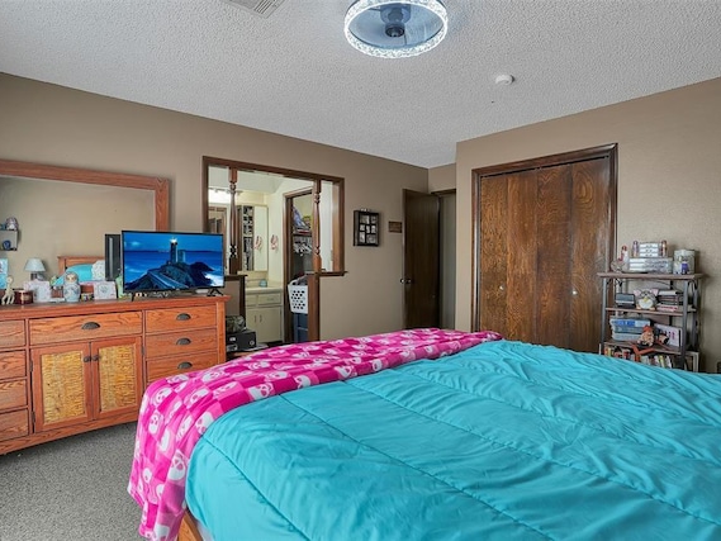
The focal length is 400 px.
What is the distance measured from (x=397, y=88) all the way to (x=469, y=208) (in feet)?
5.86

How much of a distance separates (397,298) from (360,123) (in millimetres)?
2347

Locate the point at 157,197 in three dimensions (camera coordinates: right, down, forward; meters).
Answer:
(-1.67, -0.60, 3.27)

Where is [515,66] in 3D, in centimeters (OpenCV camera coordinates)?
(103, -135, 264)

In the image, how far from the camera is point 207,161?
359 cm

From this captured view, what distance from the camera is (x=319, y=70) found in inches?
106

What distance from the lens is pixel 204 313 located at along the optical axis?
3.04m

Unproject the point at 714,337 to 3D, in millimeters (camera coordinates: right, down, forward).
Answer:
(2558, 485, 2884)

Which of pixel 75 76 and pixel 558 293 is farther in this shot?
pixel 558 293

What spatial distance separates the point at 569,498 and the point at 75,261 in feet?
11.0

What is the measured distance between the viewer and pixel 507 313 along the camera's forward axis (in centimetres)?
408

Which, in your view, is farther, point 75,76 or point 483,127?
point 483,127

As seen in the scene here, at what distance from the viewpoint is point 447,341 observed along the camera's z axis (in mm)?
2028

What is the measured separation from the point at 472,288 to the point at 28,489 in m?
3.83

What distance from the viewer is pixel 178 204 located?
341 cm

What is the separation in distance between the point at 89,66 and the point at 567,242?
397 centimetres

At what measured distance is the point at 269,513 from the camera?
825 mm

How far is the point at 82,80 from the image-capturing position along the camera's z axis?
2810 mm

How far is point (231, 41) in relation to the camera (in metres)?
2.32

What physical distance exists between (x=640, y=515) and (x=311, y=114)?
11.4 feet

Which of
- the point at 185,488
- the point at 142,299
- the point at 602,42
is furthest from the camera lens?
the point at 142,299

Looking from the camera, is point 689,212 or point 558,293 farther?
point 558,293

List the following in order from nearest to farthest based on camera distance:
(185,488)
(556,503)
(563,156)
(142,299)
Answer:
1. (556,503)
2. (185,488)
3. (142,299)
4. (563,156)
